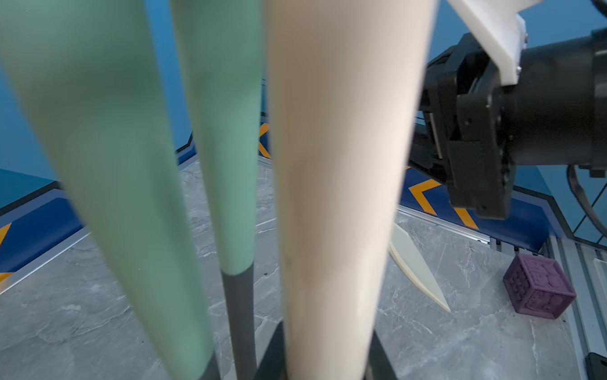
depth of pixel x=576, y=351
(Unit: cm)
38.4 cm
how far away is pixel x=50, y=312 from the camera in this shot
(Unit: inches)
16.8 in
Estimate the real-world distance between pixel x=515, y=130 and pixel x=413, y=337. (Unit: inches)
13.2 in
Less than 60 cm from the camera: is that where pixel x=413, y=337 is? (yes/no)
Yes
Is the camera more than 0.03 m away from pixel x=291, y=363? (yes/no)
Yes
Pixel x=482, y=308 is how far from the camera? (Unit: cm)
42.7 cm
